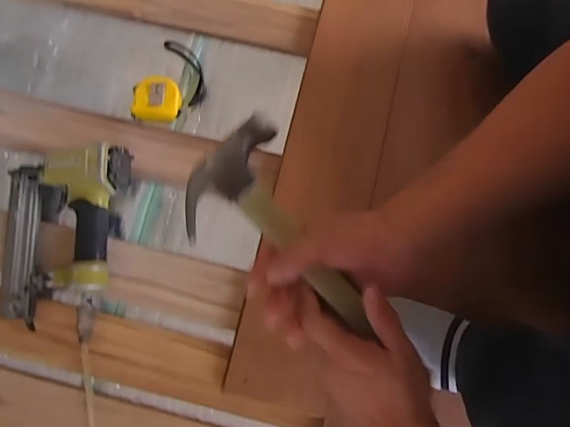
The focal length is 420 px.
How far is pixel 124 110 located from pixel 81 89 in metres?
0.074

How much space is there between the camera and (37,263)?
59.3cm

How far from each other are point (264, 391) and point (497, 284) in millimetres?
344

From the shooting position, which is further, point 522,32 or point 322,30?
point 322,30

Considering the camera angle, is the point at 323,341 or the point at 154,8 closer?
the point at 323,341

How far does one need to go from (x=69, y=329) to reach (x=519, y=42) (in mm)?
723

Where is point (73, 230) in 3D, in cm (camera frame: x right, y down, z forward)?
(-30.8, 2.4, 62.1)

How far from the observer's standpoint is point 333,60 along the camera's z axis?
63.8cm

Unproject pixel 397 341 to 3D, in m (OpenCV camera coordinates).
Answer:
(0.091, 0.104, 0.340)

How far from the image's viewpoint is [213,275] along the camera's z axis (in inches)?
23.58

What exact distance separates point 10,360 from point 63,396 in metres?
0.091

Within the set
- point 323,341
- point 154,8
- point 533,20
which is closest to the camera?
point 323,341

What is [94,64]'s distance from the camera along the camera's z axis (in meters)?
0.666

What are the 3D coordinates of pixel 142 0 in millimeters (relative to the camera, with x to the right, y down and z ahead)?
(-232, -345, 696)

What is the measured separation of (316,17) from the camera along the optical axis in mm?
684

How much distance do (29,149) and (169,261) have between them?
0.907 ft

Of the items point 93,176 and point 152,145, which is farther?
point 152,145

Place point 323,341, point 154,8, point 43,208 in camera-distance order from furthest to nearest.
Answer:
point 154,8, point 43,208, point 323,341

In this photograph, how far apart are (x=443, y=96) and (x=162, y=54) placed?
1.432 feet

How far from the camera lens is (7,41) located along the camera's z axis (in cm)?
66.9

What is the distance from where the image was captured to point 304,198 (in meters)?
0.668

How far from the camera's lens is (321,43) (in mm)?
637

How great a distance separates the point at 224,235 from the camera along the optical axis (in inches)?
24.03
